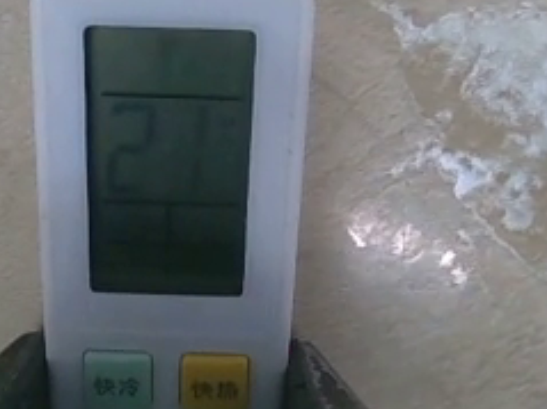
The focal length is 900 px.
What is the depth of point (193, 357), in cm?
13.0
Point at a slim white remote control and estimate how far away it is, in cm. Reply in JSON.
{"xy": [172, 49], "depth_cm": 11.2}
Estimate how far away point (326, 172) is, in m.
0.138
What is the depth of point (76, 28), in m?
0.111
